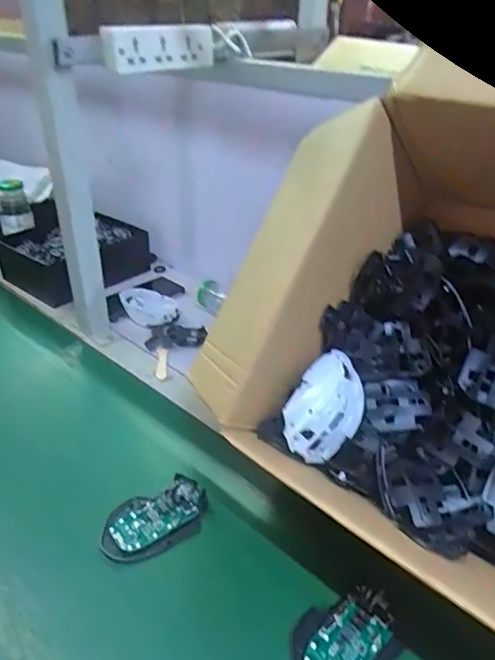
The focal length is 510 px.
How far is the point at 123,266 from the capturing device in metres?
1.044

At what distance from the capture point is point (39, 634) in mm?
457

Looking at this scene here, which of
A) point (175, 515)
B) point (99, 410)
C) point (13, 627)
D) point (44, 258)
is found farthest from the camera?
point (44, 258)

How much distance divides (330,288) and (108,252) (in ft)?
1.991

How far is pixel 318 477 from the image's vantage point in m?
0.502

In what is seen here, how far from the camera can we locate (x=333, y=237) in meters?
0.516

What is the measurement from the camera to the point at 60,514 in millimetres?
705

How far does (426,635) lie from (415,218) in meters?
0.465

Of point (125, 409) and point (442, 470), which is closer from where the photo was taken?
point (442, 470)

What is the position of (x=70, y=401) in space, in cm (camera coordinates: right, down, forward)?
(-25.9, 10.5, 75.2)

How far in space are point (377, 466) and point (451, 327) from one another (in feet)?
0.514

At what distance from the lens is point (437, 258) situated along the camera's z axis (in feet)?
1.871

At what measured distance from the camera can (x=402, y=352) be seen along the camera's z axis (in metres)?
0.552

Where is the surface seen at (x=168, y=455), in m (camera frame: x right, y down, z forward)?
(-0.114, 0.181, 0.736)

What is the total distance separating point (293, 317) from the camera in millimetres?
511

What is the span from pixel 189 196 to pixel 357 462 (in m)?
0.604

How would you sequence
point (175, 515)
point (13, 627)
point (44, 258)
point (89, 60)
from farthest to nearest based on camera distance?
point (44, 258) → point (89, 60) → point (175, 515) → point (13, 627)

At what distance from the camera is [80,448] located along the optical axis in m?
0.736

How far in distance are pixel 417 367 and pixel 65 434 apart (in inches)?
19.48

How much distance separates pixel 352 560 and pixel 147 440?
32.2cm

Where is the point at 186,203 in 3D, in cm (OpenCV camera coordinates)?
(-11.3, -23.3, 94.5)

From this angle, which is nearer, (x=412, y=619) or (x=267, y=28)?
(x=412, y=619)

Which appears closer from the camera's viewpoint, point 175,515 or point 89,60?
point 175,515
